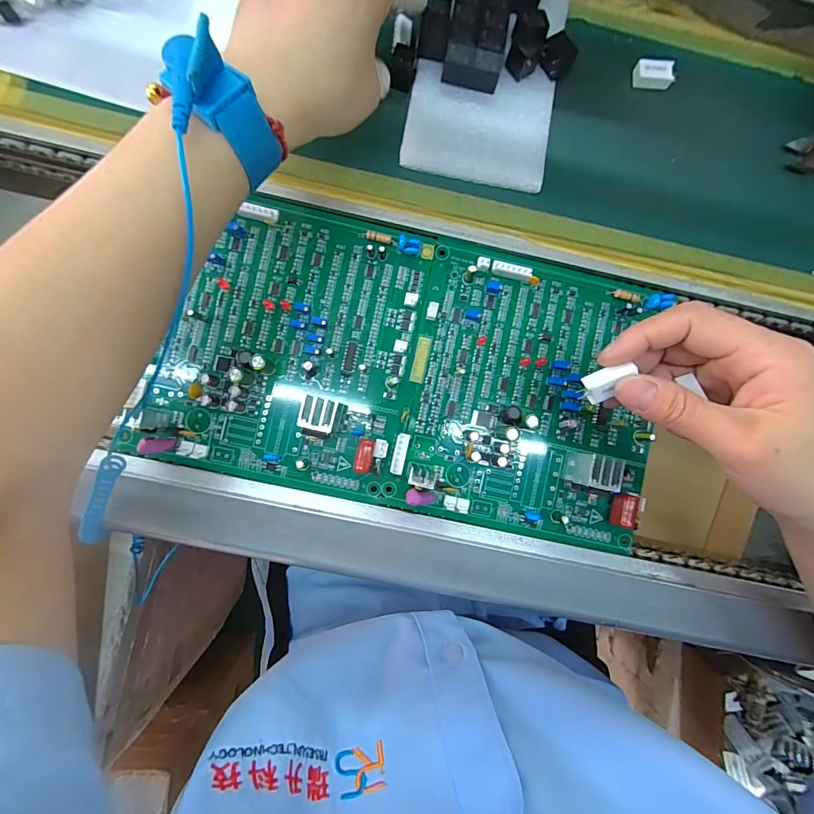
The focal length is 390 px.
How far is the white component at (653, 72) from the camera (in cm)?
27.8
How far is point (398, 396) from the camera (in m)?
0.256
